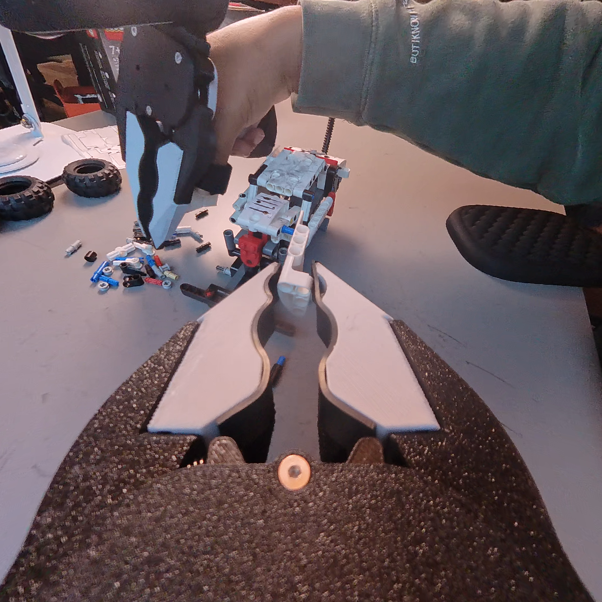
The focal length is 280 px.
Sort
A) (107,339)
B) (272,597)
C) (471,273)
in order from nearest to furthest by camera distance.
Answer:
1. (272,597)
2. (107,339)
3. (471,273)

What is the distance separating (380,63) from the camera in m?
0.196

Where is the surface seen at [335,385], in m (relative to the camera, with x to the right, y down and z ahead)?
(0.009, 0.022, 0.074)

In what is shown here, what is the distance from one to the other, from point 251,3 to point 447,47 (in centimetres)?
322.6

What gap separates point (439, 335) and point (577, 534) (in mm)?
138

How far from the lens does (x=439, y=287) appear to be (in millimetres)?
283

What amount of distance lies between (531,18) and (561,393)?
0.268 metres

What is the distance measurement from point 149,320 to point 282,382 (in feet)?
0.392

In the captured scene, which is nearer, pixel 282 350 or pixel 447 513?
pixel 447 513

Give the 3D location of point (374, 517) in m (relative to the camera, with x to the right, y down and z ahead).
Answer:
(0.012, 0.036, 0.047)

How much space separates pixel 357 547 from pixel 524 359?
26.4cm

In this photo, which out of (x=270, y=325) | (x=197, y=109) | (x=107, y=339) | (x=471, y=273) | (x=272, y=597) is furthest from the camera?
(x=471, y=273)

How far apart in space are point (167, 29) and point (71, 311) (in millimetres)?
207

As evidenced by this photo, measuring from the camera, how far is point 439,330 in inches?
9.74

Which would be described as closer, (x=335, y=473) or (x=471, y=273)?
(x=335, y=473)

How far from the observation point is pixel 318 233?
12.65 inches

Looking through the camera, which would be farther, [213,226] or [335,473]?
[213,226]

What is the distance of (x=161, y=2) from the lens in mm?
143

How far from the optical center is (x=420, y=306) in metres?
0.263

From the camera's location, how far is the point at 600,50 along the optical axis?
18.1 centimetres

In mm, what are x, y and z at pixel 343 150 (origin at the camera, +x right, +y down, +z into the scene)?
(73, -260, 475)

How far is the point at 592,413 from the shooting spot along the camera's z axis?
210 mm

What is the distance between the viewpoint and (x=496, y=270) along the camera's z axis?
0.964 feet
